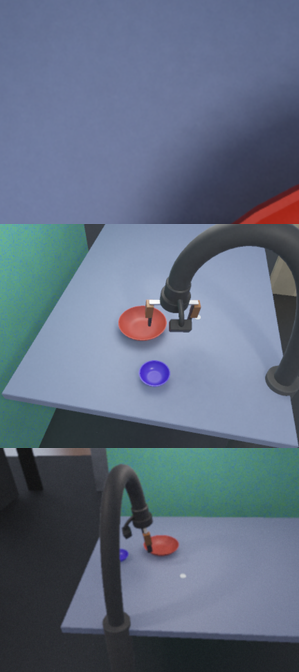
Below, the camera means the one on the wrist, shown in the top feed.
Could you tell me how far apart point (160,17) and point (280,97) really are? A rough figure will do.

5 cm.

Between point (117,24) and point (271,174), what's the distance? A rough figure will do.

7 cm.

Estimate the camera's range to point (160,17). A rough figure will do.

16 cm.

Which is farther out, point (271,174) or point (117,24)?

Point (271,174).

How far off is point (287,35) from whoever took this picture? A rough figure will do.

16 cm.

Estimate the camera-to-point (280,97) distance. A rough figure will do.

17 cm.

